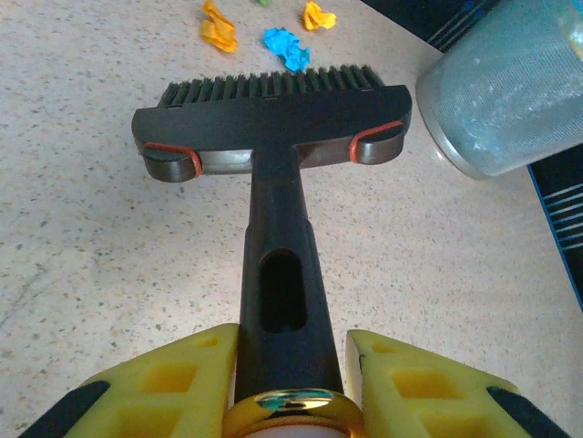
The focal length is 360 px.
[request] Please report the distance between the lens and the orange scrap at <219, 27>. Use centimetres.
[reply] 34.5 cm
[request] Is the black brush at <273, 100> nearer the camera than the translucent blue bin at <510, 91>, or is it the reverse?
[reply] The black brush
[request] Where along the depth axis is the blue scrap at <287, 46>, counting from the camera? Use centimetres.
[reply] 39.4 cm
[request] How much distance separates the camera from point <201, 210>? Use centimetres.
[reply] 28.3 cm
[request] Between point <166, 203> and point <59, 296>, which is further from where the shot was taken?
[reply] Point <166, 203>
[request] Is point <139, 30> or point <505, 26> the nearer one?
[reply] Point <139, 30>
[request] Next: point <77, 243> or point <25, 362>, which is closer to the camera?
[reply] Point <25, 362>
